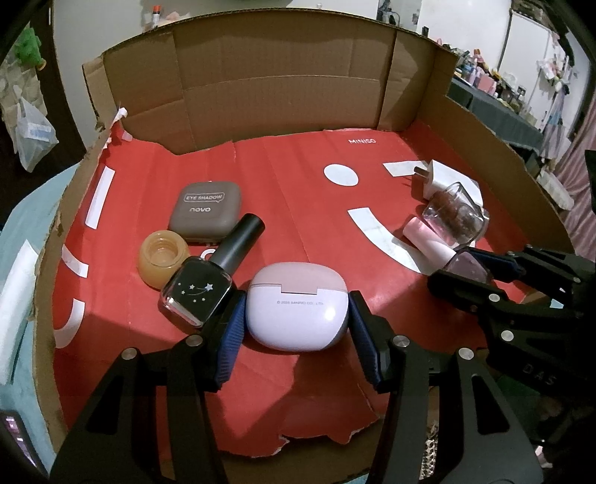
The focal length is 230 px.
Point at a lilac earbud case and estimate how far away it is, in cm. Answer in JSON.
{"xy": [298, 309], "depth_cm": 9.8}
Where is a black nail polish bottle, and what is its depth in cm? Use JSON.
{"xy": [197, 294], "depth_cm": 10.7}
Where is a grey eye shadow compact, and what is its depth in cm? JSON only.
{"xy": [205, 210], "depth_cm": 14.3}
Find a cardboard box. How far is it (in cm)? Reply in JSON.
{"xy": [283, 93], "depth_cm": 19.4}
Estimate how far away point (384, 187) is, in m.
0.20
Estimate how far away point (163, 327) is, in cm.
11.0
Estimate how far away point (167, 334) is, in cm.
10.9
